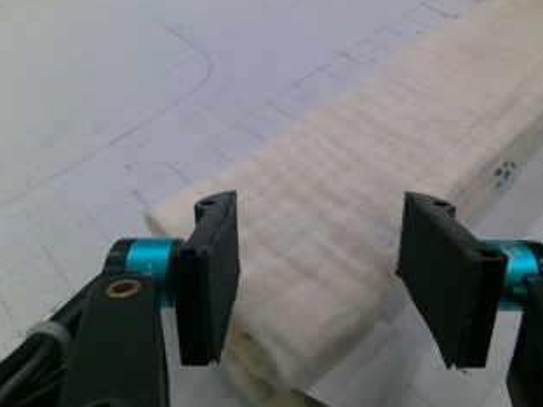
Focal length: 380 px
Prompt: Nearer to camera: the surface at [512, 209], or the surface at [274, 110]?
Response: the surface at [512, 209]

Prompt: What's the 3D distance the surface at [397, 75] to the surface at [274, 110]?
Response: 6.2 cm

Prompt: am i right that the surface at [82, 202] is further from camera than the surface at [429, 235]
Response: yes

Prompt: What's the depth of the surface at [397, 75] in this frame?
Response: 17.8 cm

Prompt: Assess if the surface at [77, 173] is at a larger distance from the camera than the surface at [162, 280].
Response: yes

